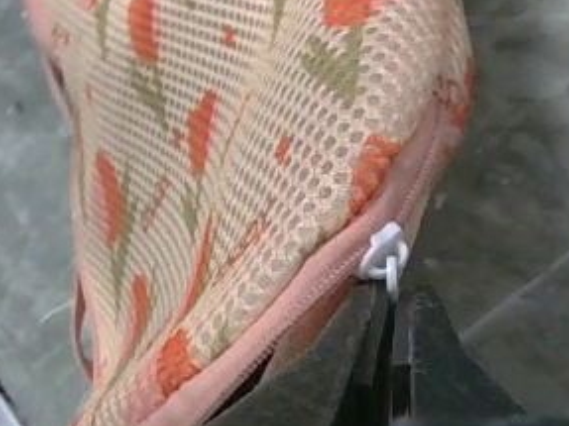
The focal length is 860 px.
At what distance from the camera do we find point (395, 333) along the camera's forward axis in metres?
0.117

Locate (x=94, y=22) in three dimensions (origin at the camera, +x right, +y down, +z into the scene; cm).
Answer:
(-5.5, -5.7, 26.8)

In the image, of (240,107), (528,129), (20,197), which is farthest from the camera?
(20,197)

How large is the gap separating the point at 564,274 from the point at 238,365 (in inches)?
4.09

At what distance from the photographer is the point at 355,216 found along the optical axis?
145 mm

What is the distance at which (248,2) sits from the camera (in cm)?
19.9

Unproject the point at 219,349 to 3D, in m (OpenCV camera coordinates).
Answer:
(-0.011, 0.024, 0.157)

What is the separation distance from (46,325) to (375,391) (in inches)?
10.67

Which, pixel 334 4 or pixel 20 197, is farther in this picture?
pixel 20 197

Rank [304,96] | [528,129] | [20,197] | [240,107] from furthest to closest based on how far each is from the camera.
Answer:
[20,197] → [528,129] → [240,107] → [304,96]

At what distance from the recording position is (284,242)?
153 mm

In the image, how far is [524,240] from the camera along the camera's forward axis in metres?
0.227

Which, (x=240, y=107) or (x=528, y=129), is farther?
(x=528, y=129)

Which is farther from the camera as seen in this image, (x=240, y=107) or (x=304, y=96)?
(x=240, y=107)

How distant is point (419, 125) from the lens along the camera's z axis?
0.148 metres

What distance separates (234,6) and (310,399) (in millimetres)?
131

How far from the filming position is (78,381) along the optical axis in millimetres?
333

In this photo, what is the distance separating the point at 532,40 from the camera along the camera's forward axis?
23.6 cm

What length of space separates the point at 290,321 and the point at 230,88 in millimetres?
70

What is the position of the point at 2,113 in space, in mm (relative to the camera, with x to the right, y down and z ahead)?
(-119, -43, 397)

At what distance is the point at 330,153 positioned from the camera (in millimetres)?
153

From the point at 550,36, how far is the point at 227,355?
13.6 centimetres

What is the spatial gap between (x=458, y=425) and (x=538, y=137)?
0.207m
